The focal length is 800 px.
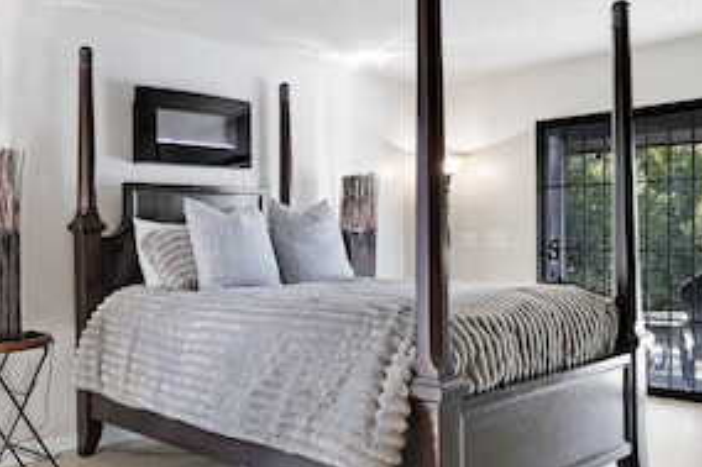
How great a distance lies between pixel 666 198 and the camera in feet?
18.7

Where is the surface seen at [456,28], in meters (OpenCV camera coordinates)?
(0.59, -1.22, 4.94)

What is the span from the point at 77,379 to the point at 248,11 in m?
2.17

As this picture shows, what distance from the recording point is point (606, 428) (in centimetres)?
341

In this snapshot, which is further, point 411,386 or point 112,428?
point 112,428

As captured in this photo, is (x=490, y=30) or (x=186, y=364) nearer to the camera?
(x=186, y=364)

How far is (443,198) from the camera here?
2552 millimetres

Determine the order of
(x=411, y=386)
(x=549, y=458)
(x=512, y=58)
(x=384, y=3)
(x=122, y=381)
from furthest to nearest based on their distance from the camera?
(x=512, y=58), (x=384, y=3), (x=122, y=381), (x=549, y=458), (x=411, y=386)

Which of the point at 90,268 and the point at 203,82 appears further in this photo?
the point at 203,82

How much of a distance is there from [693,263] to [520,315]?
10.1 ft

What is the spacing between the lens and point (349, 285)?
382cm

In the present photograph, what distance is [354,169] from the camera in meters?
5.94

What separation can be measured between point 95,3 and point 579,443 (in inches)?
122

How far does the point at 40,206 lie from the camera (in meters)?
3.94

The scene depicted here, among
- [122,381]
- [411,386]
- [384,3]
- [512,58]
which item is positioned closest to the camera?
[411,386]

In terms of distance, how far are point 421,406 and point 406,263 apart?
3.88 m

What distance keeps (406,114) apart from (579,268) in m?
1.71

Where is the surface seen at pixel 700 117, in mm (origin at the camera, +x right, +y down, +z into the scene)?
(2165, -733, 5529)

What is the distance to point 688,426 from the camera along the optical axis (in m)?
4.87

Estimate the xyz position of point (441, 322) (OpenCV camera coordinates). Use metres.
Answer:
(0.26, 0.27, 2.50)

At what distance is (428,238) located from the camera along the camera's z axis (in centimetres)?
254

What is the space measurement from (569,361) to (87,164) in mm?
2468

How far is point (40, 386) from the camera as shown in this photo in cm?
387
